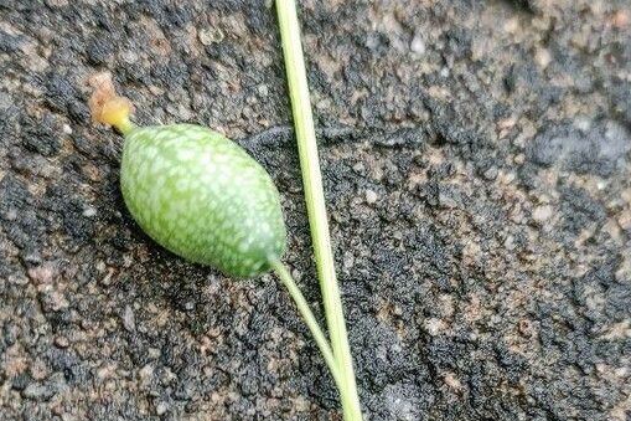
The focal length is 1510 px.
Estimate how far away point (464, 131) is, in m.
0.212
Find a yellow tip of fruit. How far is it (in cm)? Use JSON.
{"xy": [109, 103], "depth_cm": 20.1}
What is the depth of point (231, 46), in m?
0.209
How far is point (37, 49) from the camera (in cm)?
20.3
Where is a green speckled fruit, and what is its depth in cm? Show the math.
Pixel: (202, 198)
Edges: (125, 138), (279, 257)
Span in pixels = √((279 - 125)² + (257 - 138)²) = 195 px
Real span ≈ 2.4 cm
Distance from the camera = focal length · real span / span in pixels = 1510 · 2.4 / 195 = 18.6 cm
